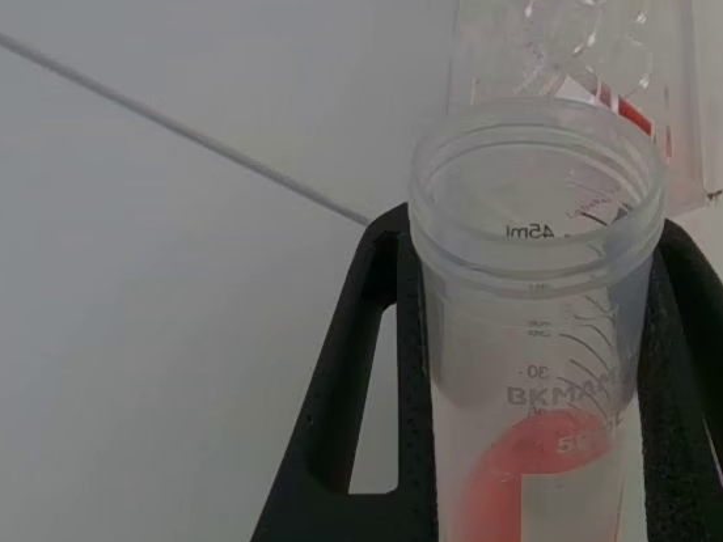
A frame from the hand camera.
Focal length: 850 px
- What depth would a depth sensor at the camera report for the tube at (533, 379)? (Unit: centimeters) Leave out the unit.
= 11.4
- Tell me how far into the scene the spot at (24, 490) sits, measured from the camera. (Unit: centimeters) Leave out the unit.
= 33.1
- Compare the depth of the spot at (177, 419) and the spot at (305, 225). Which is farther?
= spot at (305, 225)
